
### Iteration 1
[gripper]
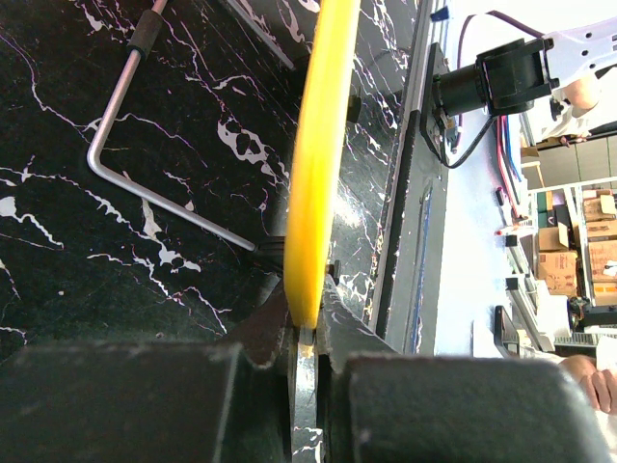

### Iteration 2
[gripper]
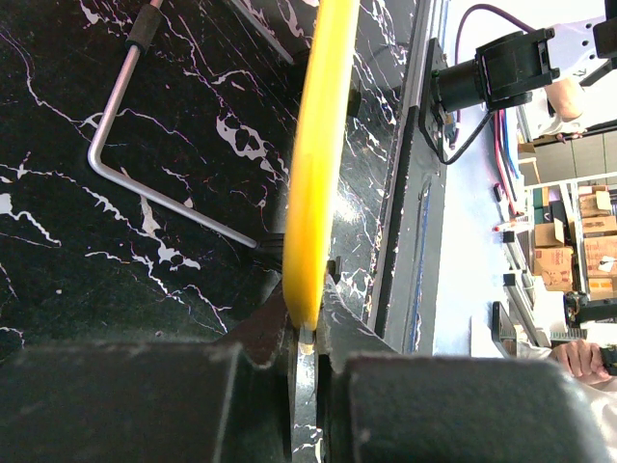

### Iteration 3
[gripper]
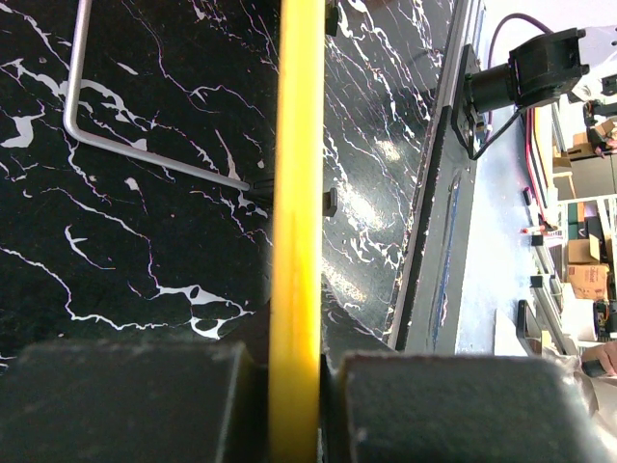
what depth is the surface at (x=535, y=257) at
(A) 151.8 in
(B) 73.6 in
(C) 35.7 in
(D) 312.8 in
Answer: C
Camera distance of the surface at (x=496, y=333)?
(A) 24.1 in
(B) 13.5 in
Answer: A
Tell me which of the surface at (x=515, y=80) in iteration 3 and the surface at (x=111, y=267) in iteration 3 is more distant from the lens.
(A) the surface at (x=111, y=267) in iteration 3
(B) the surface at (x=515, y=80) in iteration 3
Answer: B
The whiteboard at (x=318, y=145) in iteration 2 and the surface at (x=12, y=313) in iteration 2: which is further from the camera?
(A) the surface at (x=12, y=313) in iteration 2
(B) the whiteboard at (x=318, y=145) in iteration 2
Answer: A
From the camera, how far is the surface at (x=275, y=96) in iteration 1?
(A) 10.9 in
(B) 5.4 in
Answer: A
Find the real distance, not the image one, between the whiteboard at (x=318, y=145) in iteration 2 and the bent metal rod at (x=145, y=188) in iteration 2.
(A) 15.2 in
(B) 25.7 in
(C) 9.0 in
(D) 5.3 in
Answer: D
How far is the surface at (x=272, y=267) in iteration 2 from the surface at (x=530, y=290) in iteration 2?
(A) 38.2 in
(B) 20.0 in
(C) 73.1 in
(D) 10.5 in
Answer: A
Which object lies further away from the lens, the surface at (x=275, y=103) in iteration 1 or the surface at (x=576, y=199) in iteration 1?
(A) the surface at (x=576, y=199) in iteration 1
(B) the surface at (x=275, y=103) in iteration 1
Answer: A
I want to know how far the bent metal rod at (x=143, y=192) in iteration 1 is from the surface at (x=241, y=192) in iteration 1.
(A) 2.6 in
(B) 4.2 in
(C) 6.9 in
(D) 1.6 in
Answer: A
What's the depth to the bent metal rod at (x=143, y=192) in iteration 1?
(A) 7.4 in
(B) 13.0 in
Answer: A
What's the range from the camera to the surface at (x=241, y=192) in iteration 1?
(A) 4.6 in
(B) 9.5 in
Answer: B
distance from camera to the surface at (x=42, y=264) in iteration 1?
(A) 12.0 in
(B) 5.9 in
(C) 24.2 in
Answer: B
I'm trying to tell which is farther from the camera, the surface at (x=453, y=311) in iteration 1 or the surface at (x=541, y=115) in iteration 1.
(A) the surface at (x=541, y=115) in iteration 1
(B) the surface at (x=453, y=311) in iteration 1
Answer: A
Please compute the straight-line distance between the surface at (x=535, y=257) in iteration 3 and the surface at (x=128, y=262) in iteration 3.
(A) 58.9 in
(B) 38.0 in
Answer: B
